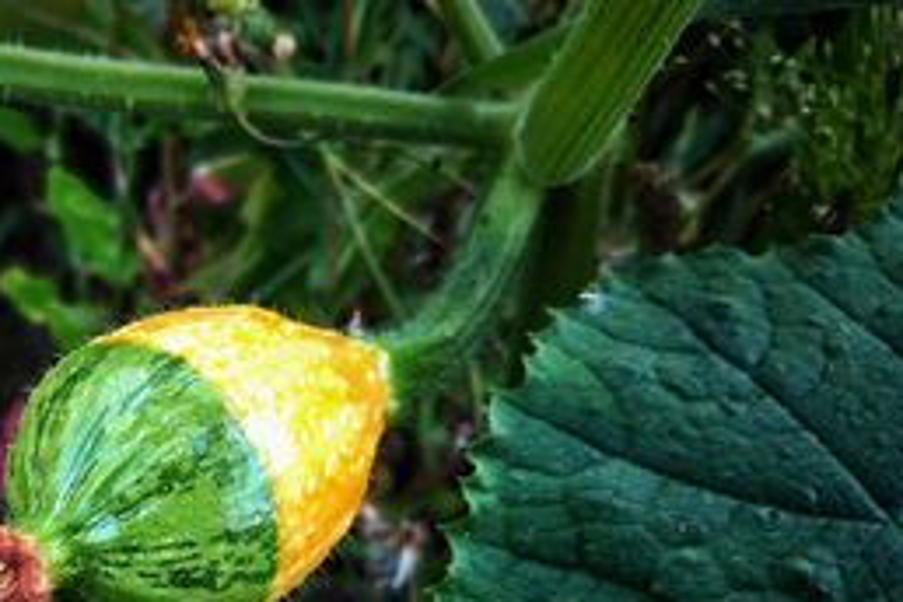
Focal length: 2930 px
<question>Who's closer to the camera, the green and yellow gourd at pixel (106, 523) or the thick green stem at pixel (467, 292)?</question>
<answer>The green and yellow gourd.</answer>
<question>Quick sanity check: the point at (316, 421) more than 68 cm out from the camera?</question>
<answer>No.</answer>
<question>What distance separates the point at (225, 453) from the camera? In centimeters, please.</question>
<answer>36.8 cm.</answer>
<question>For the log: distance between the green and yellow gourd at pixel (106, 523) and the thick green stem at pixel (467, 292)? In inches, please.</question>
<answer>3.4 in.</answer>
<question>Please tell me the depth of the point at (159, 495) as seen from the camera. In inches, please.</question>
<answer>14.3 in.</answer>
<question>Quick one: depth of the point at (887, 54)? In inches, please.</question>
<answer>16.5 in.</answer>
